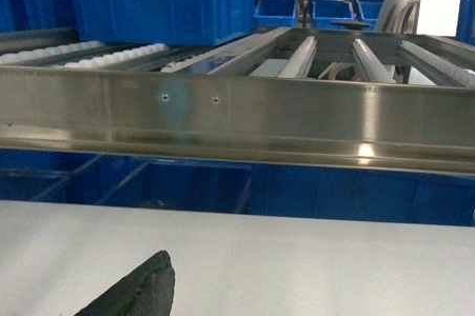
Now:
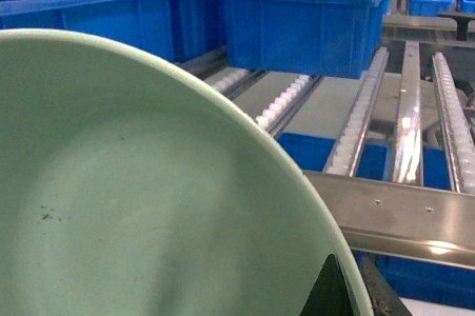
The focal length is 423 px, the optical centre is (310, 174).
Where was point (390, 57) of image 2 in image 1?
[261, 40]
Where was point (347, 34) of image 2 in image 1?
out of view
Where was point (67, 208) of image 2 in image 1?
out of view
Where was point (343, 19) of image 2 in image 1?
out of view
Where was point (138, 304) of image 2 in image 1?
out of view
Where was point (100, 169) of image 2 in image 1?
out of view
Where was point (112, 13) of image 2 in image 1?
out of view
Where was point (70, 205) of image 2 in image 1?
out of view
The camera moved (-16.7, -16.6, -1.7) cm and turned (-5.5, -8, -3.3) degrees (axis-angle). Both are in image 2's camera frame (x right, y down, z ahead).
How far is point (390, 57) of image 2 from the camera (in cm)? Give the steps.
Same point in image 1: (261, 40)
Lens distortion: small
Without the rotation = (261, 40) rotated by (5.5, 8, 3.3) degrees = (329, -6)
Disparity in y = -6 - 57 = -63 px
Pixels from centre = -6 - 174 = -180 px
Depth = (focal length * move down - pixels from centre * move ahead) / disparity = (423 * (-16.6) - (-180) * (-1.7)) / (-63) = (-7021.8 - 306) / (-63) = -7327.8 / (-63) = 116.3 cm
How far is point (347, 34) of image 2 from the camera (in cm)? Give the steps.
Same point in image 1: out of view, so can't triangulate
Depth: about 87.4 cm
